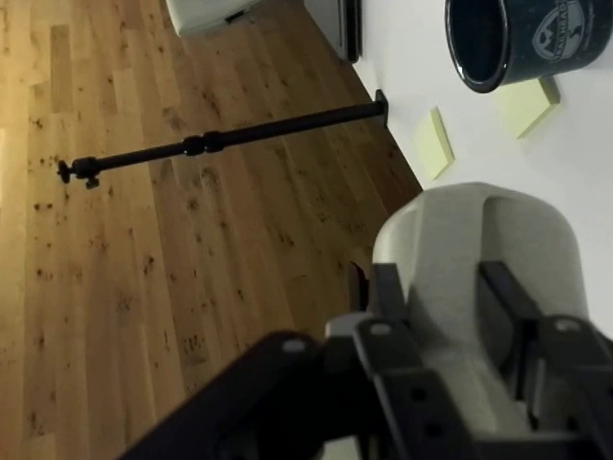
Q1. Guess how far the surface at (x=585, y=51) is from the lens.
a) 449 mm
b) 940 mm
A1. a) 449 mm

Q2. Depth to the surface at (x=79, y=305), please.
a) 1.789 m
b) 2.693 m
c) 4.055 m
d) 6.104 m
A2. a) 1.789 m

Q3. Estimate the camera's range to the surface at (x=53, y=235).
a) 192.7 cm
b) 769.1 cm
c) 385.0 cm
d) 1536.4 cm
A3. a) 192.7 cm

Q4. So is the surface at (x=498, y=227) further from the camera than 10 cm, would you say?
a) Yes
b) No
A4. a) Yes

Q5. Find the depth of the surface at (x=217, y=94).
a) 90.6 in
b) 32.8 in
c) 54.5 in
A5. a) 90.6 in

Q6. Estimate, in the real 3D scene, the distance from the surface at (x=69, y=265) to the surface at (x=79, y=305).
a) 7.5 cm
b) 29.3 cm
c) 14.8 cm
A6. c) 14.8 cm

